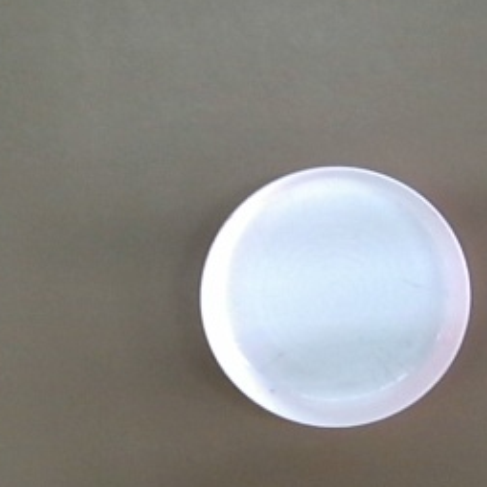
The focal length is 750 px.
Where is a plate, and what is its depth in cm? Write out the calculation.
Pixel: (336, 282)
Endpoints: (200, 297), (468, 297)
Size in the image = 468 − 200 = 268 px
Physical size ≈ 18.5 cm
Depth = focal length × physical size / size in the image = 750 × 18.5 / 268 = 51.8 cm
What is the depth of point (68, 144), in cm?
50.2
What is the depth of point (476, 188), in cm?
51.0
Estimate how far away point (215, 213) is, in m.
0.515
